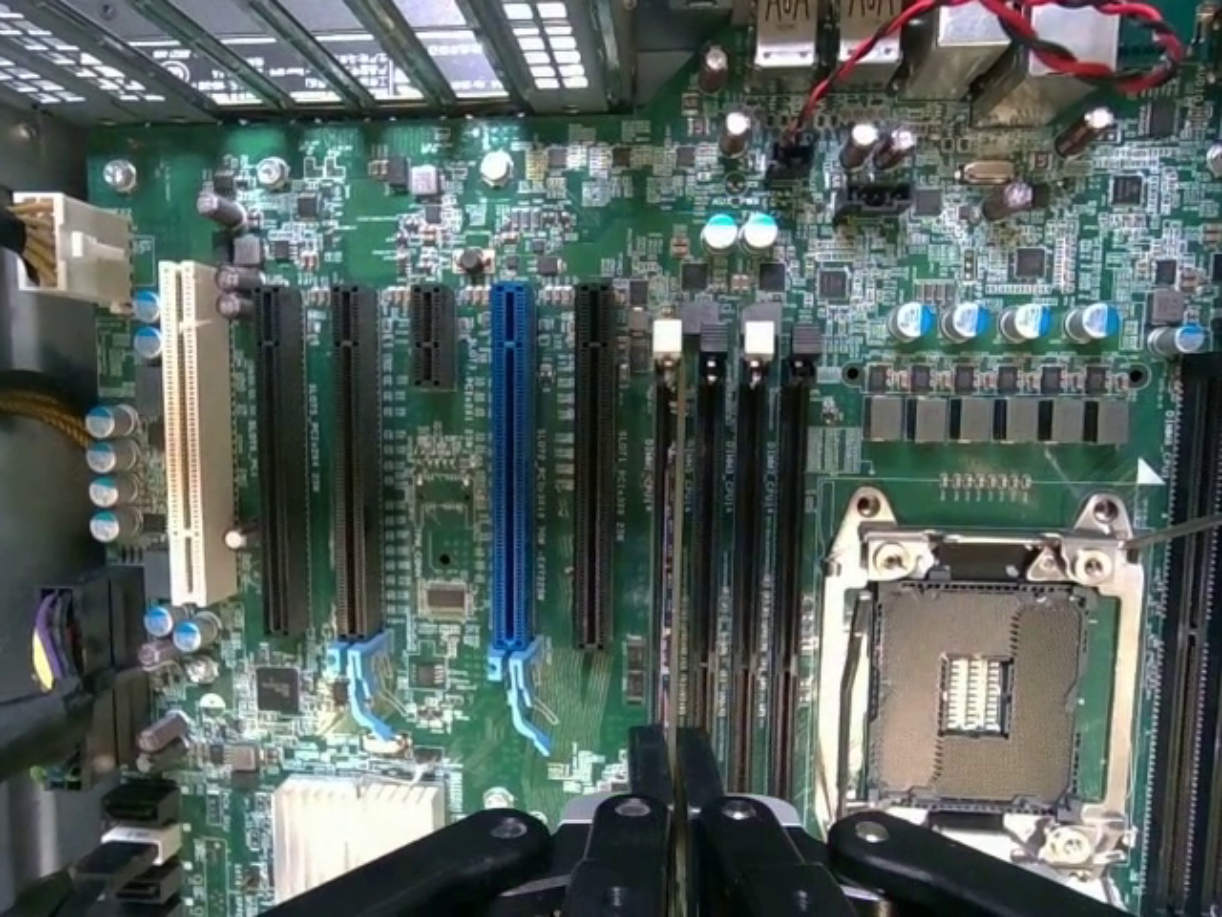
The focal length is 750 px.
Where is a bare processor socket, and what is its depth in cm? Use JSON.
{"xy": [993, 669], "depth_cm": 18.6}
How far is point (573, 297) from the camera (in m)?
0.190
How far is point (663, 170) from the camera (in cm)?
18.5
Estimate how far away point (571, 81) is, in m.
0.169
